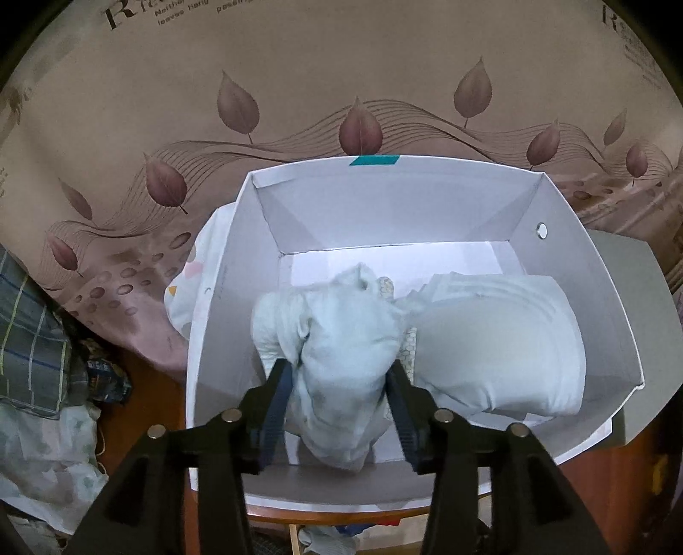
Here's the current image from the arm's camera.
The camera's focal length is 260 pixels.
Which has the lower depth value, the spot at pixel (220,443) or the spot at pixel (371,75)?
the spot at pixel (220,443)
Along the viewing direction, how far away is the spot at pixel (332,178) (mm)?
213 mm
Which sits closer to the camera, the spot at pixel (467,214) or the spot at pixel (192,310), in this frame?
the spot at pixel (467,214)
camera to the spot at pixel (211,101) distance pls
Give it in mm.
229 mm
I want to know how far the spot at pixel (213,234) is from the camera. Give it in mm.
325 mm
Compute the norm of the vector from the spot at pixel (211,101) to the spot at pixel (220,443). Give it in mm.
344 mm
